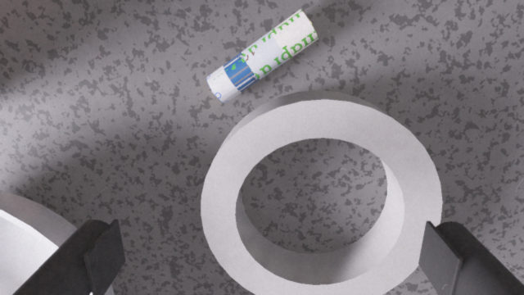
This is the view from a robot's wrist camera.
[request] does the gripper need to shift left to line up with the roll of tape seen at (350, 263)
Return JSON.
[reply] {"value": false}
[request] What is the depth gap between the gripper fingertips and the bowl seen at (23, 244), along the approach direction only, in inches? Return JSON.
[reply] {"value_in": 2.1}
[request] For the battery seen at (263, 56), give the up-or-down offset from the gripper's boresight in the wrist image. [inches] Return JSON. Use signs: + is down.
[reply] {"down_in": -2.4}
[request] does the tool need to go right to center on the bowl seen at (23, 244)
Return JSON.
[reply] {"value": false}
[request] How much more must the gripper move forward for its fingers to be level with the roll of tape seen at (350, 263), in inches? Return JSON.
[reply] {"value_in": 1.5}
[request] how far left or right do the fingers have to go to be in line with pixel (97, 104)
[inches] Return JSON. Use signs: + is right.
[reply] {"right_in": -3.4}
